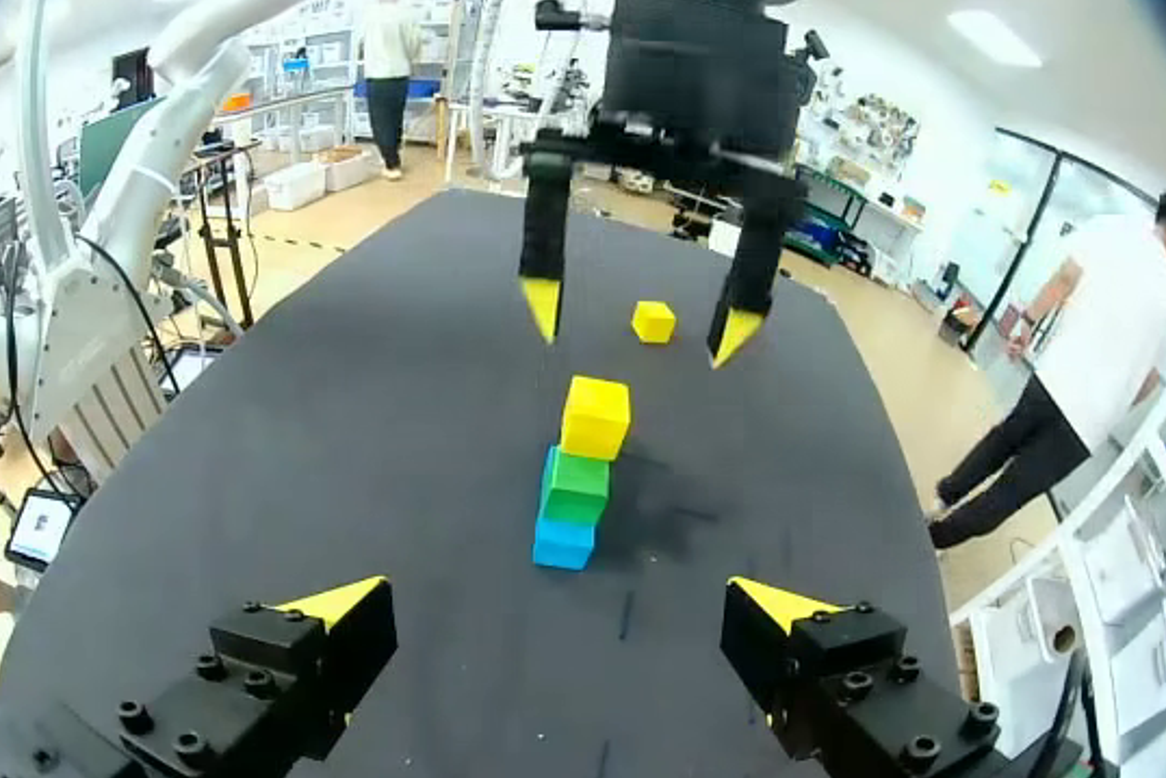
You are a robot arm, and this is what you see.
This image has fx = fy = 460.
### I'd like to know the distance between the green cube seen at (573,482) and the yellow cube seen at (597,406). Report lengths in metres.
approximately 0.040 m

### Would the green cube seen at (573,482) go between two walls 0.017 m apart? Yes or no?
no

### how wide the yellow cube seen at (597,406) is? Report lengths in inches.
approximately 1.3 in

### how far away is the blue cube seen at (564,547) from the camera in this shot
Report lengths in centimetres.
approximately 24.4 cm

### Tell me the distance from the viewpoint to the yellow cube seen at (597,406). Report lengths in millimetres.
approximately 230 mm

